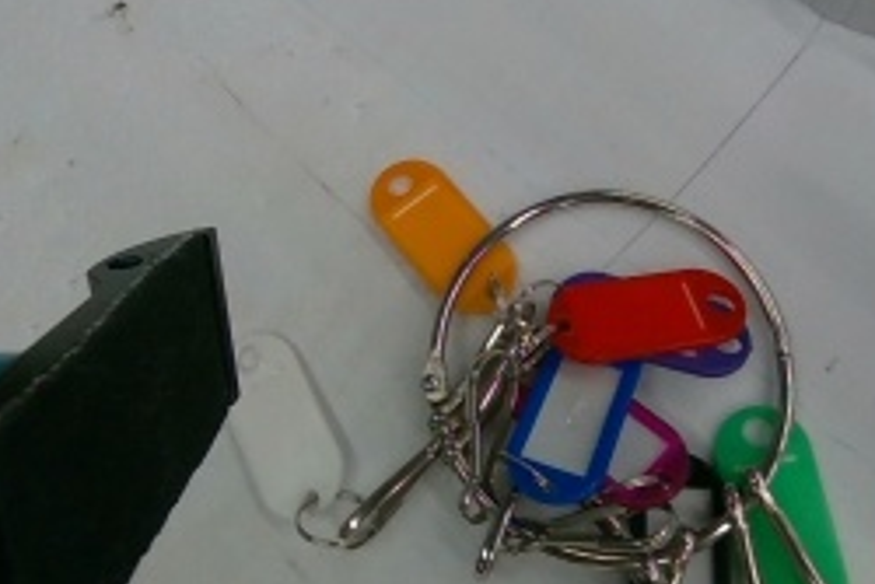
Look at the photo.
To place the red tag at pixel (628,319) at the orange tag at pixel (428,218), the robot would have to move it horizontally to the left in the image.
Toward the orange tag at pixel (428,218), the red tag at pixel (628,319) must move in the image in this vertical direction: up.
